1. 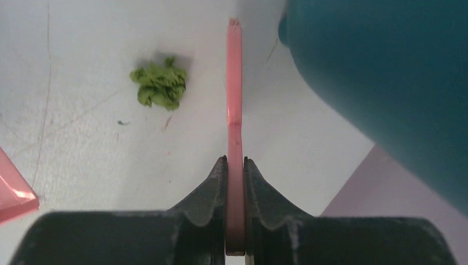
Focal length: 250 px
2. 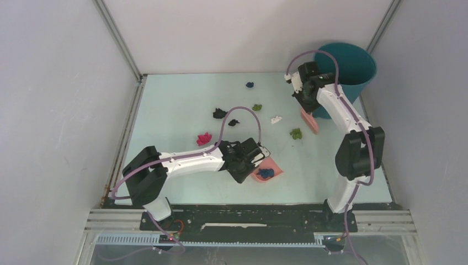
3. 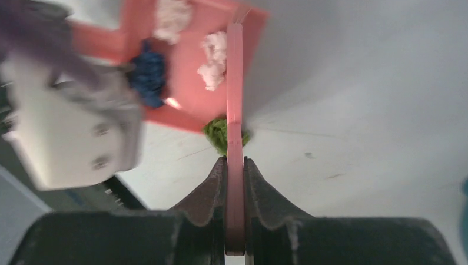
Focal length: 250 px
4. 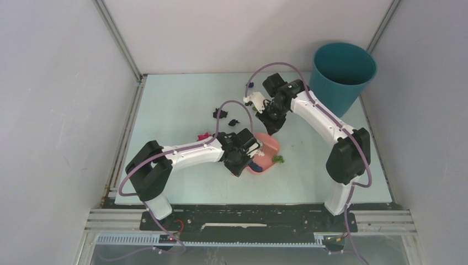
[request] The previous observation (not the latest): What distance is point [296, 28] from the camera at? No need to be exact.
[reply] 9 in
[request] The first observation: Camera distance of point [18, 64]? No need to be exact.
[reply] 9 in
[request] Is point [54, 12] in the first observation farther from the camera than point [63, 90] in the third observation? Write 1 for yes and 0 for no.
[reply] 1
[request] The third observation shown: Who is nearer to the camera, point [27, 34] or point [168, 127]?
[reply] point [27, 34]
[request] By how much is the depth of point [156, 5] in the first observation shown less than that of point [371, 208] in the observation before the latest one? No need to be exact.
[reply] 4 in
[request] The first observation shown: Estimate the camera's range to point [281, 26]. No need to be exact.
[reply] 11 in
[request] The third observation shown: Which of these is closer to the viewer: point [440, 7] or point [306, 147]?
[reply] point [440, 7]
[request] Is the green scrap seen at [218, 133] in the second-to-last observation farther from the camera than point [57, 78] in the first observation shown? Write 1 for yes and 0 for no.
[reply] 1
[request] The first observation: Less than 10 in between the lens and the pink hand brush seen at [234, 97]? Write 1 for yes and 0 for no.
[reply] 1
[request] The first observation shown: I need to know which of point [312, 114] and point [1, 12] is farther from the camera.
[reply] point [312, 114]
